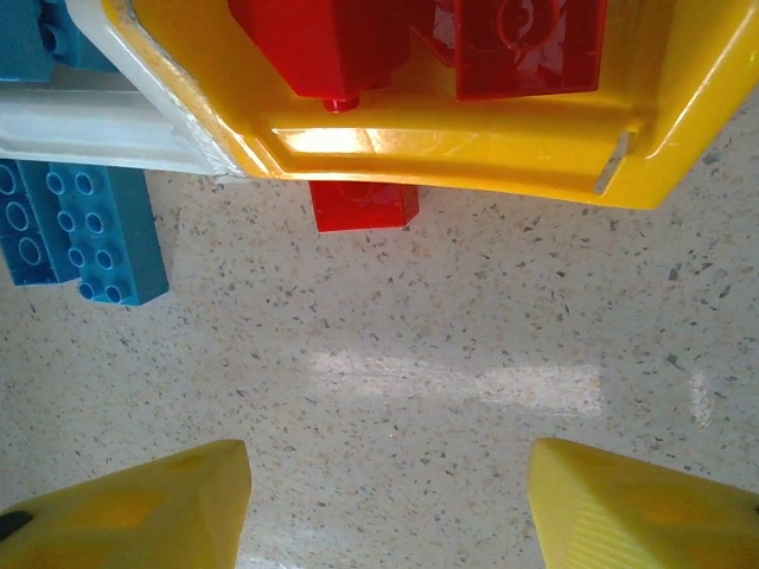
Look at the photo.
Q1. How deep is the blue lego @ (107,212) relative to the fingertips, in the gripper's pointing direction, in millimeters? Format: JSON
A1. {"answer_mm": 118}

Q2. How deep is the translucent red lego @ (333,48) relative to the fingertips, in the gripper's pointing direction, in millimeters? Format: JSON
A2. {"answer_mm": 44}

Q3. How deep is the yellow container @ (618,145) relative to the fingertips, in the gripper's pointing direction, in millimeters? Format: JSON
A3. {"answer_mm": 35}

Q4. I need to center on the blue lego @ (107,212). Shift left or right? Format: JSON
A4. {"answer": "left"}

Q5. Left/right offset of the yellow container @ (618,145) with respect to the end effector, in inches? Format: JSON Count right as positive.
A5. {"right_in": 1.9}

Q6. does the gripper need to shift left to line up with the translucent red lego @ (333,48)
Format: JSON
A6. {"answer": true}

